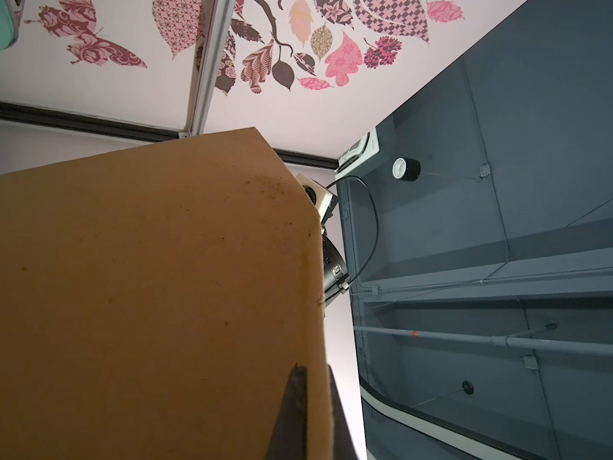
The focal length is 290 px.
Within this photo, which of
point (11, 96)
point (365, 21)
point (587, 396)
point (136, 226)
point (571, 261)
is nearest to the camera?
point (136, 226)

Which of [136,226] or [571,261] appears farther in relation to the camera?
[571,261]

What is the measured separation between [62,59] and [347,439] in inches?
31.81

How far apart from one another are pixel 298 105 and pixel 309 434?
799mm

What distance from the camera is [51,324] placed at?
116mm

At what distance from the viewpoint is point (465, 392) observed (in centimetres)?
271.5

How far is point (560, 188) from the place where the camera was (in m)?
2.101

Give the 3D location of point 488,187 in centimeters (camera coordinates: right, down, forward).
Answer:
(164.8, -36.2, 257.3)

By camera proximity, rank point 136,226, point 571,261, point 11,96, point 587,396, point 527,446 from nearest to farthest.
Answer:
point 136,226 < point 11,96 < point 571,261 < point 587,396 < point 527,446

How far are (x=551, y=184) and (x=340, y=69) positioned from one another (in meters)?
2.310

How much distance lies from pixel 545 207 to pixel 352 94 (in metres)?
2.228

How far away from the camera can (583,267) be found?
167.3cm

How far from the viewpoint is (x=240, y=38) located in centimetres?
56.7

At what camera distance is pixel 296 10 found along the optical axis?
521 millimetres

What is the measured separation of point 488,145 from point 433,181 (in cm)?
62.6

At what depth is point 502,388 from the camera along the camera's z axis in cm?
243.1

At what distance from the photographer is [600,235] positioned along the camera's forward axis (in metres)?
1.903

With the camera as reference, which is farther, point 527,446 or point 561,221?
point 527,446

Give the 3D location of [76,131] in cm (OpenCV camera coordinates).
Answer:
(-59.7, -23.9, 73.3)

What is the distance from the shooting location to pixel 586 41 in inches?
77.71

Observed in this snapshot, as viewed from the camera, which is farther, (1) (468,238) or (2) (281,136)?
(1) (468,238)

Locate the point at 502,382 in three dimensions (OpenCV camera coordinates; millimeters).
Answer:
(1645, 1193, 2422)

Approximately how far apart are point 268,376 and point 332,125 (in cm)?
85.9
